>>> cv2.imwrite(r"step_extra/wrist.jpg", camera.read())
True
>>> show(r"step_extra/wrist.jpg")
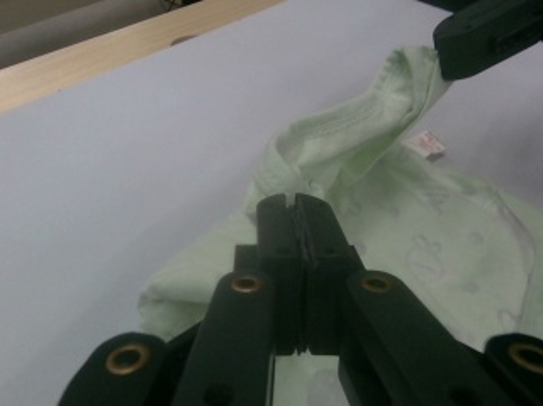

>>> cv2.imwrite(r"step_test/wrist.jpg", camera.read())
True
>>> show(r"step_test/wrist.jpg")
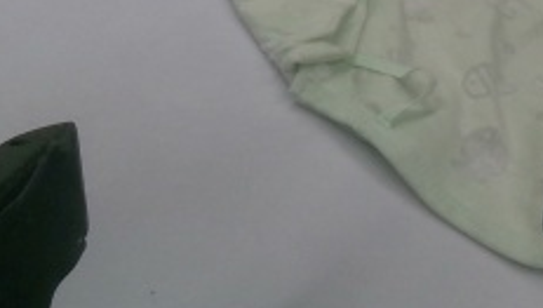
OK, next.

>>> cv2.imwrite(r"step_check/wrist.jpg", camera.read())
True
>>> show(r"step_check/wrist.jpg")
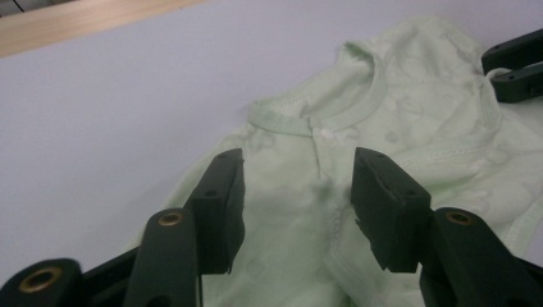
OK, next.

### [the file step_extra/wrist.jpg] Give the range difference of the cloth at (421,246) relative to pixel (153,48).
approximately -170mm

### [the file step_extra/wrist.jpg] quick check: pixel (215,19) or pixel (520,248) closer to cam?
pixel (520,248)

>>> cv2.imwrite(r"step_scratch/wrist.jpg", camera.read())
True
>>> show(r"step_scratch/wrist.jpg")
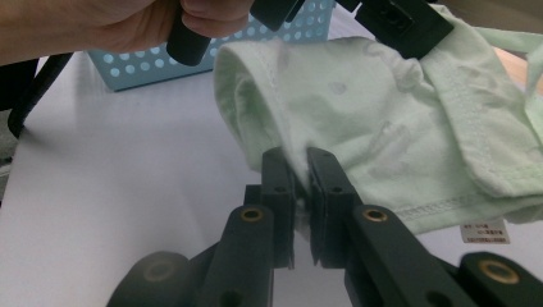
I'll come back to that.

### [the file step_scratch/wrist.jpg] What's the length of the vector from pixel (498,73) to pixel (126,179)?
approximately 240mm

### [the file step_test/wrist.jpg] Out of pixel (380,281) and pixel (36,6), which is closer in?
pixel (380,281)

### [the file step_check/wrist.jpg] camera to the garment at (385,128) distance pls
approximately 171mm

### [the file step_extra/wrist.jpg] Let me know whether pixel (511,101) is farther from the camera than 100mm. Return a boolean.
true

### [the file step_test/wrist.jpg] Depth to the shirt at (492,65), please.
approximately 239mm

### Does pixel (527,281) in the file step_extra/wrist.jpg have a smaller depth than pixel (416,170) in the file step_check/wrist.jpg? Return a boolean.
false

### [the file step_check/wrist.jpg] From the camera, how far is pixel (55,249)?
approximately 120mm

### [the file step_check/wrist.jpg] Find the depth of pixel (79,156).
approximately 147mm

